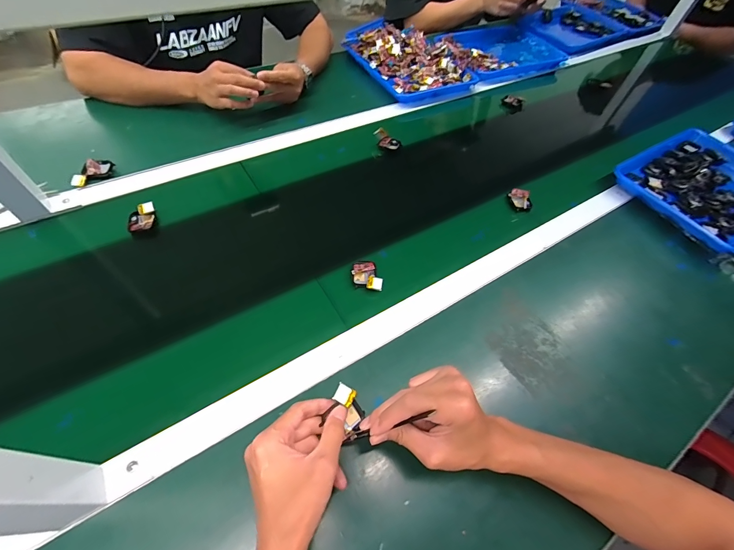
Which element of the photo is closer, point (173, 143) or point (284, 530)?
point (284, 530)

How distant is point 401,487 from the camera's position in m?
0.35

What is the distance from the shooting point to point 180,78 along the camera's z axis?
25.68 inches

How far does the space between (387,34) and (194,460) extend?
103.0 centimetres

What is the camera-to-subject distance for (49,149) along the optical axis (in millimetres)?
580

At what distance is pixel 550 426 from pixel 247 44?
1.05 m

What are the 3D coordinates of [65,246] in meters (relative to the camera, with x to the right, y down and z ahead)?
(-0.484, -0.046, 0.534)

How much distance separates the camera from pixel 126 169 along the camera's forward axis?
603mm

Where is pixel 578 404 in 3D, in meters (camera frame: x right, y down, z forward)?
(0.268, 0.165, 0.422)

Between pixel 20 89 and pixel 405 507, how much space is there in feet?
7.60

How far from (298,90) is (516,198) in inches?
19.47

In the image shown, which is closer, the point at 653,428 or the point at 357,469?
the point at 357,469

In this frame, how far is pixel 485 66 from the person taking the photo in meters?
0.90

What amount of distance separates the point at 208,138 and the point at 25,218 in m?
0.32

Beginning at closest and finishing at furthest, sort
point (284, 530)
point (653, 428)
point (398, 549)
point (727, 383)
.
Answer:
1. point (284, 530)
2. point (398, 549)
3. point (653, 428)
4. point (727, 383)

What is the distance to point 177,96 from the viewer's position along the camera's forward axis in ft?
2.20

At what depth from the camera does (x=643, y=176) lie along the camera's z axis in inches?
25.61

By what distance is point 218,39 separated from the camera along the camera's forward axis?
2.652ft

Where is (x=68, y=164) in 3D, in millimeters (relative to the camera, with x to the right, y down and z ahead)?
(-511, -189, 570)

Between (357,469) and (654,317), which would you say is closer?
(357,469)

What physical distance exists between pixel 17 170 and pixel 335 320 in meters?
0.49

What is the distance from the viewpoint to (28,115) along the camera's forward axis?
63.5 centimetres

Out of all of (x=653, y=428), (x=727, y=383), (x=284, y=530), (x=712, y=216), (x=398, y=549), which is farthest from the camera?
(x=712, y=216)
